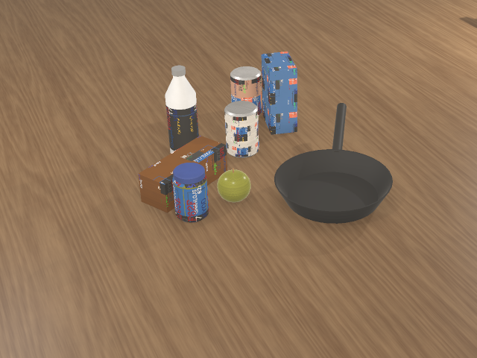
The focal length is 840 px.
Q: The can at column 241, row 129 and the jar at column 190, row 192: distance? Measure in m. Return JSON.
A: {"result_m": 0.27}
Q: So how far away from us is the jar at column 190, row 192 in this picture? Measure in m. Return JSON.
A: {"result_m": 1.62}
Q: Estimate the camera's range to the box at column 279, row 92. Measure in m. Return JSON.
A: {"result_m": 1.91}
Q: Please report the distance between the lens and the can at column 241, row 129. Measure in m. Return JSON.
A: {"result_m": 1.83}
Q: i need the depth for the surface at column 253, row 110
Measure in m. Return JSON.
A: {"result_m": 1.83}
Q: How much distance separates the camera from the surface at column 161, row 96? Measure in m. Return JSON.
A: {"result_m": 2.16}
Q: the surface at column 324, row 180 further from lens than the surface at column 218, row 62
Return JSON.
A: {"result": false}
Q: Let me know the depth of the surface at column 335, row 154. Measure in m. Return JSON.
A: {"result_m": 1.80}
